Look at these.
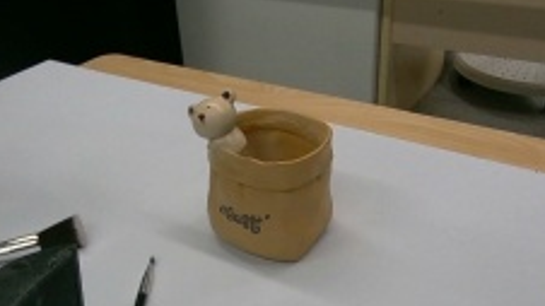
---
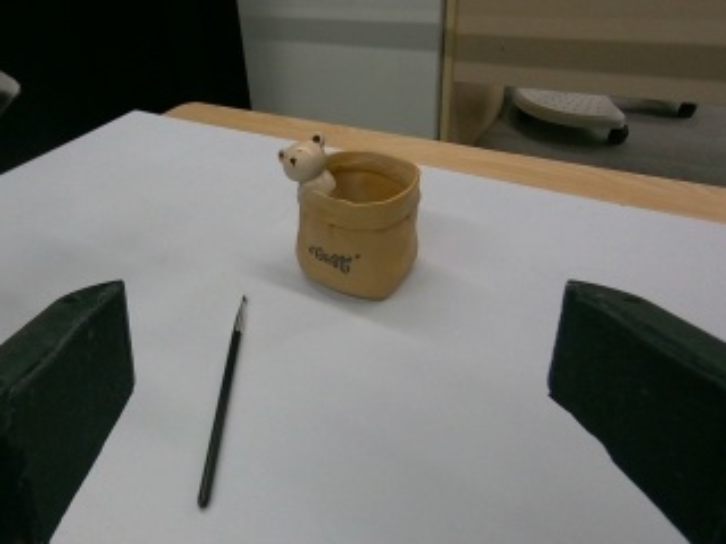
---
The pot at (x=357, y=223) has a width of 0.073 metres.
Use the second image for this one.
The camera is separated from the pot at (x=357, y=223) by 0.293 metres.
